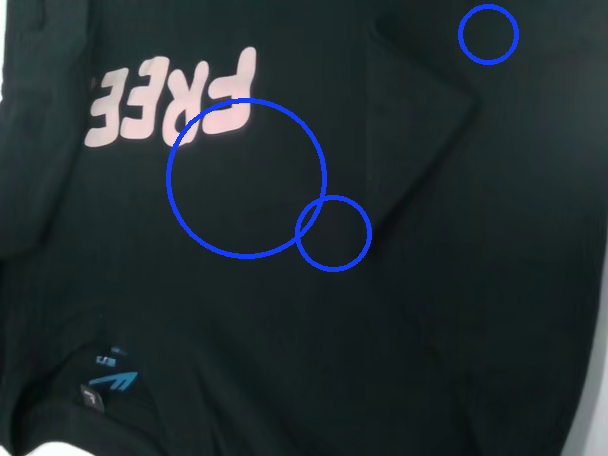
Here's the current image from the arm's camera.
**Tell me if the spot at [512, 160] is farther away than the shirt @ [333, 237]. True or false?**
false

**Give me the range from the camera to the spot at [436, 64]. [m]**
~0.240 metres

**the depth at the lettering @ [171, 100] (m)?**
~0.347 metres

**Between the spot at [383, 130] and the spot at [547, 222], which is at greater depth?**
the spot at [383, 130]

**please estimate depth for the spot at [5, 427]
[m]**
~0.374 metres

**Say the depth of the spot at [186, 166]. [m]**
~0.326 metres

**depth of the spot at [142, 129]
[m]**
~0.360 metres

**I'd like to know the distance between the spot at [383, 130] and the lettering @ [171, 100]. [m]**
~0.156 metres

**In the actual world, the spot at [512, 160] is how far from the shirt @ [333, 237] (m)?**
~0.082 metres

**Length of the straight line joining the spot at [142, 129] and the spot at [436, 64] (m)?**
~0.198 metres

